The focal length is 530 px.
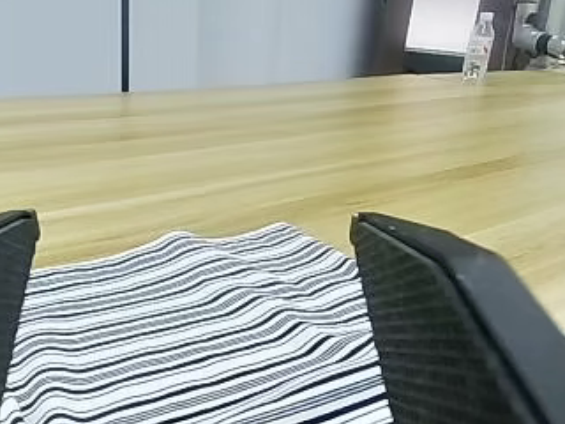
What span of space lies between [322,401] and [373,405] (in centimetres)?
2.5

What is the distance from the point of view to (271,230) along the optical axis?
45.9cm

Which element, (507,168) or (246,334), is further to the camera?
(507,168)

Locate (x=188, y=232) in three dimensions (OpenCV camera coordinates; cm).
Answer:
(-7.8, 1.7, 43.5)

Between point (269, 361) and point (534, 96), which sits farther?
point (534, 96)

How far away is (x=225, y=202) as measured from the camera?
505 millimetres

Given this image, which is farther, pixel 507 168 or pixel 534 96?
pixel 534 96

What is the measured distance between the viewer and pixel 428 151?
0.75 meters

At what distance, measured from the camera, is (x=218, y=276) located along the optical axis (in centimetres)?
37.0

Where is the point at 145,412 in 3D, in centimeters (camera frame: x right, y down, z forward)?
(-6.5, 9.5, 24.8)

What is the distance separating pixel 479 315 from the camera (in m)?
0.06

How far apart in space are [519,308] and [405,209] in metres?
0.48

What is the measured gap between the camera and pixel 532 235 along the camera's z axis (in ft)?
1.63

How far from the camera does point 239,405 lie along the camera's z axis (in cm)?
26.1

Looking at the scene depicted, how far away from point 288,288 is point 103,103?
0.61m

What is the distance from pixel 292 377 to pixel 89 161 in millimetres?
387

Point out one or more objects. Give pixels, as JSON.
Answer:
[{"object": "small bottle", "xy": [486, 43]}]

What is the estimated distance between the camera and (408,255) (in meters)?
0.08
